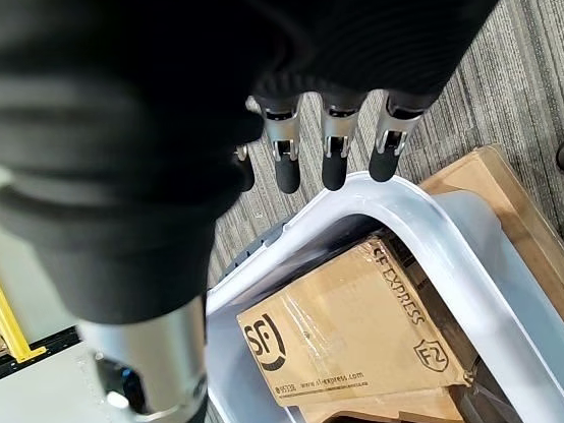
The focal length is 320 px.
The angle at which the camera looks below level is 49 degrees.
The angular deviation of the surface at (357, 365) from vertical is 86 degrees.
